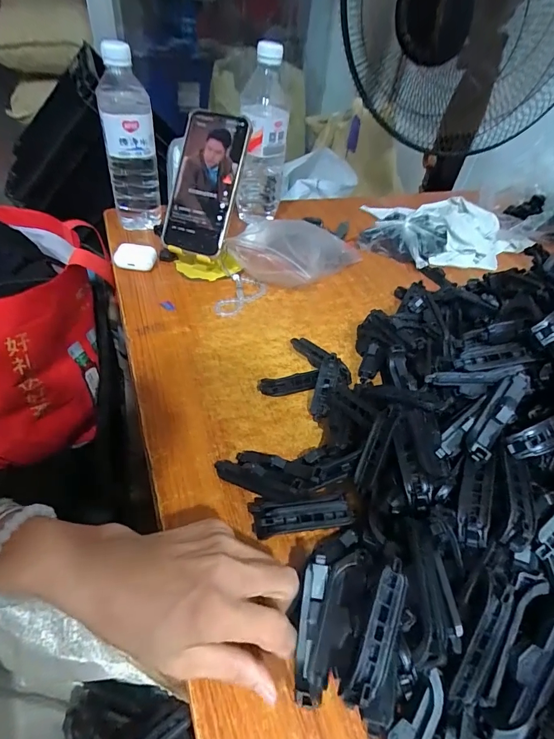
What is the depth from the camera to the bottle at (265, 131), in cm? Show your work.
Opposite edges: (266, 40), (258, 220)
Actual size across the view ≈ 25.8 cm
Size in the image = √((266 - 258)² + (220 - 40)²) = 180 px
Focal length ≈ 400 px
Depth = focal length × actual size / size in the image = 400 × 25.8 / 180 = 57.3 cm
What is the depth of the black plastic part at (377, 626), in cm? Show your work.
Opposite edges: (396, 561), (351, 704)
Actual size across the view ≈ 8.1 cm
Size in the image = √((396 - 351)² + (704 - 561)²) = 150 px
Depth = focal length × actual size / size in the image = 400 × 8.1 / 150 = 21.6 cm
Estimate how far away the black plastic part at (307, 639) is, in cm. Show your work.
Opposite edges: (314, 556), (307, 707)
Actual size across the view ≈ 8.8 cm
Size in the image = √((314 - 307)² + (707 - 556)²) = 151 px
Depth = focal length × actual size / size in the image = 400 × 8.8 / 151 = 23.3 cm
